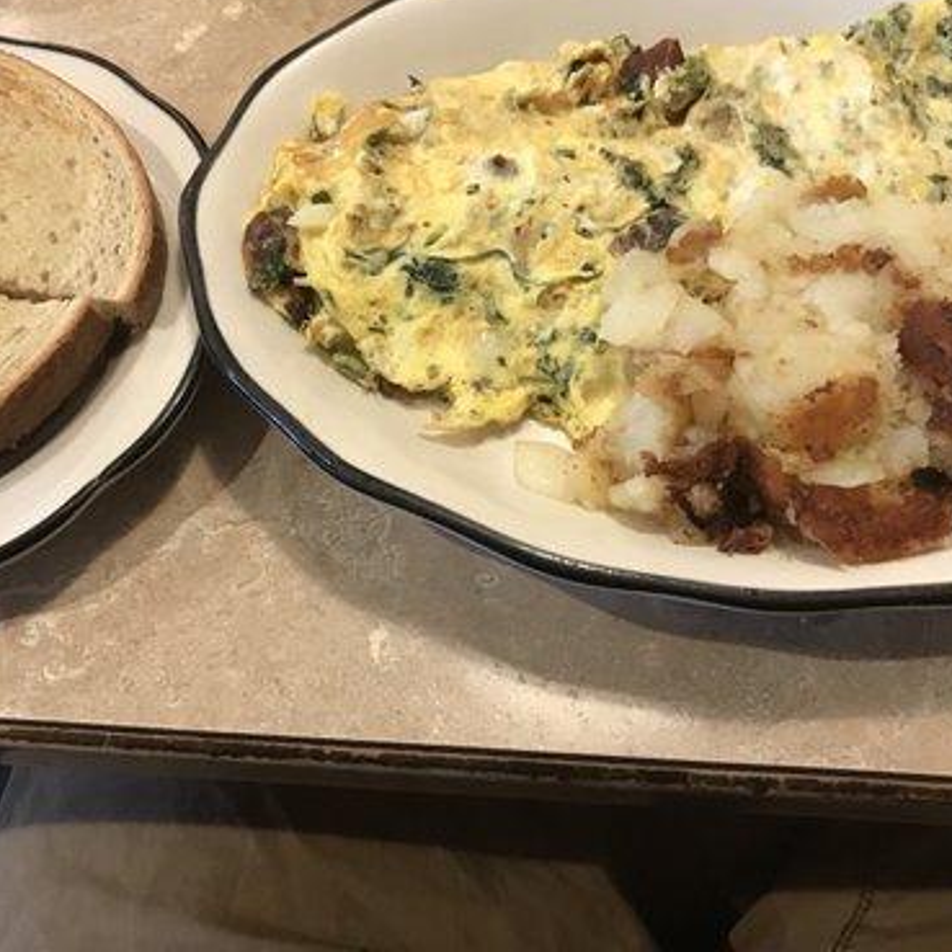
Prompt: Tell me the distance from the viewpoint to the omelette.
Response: 58.9 cm.

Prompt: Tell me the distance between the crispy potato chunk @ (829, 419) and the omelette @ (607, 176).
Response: 10.3 cm.

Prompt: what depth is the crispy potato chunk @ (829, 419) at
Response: 52.9 cm.

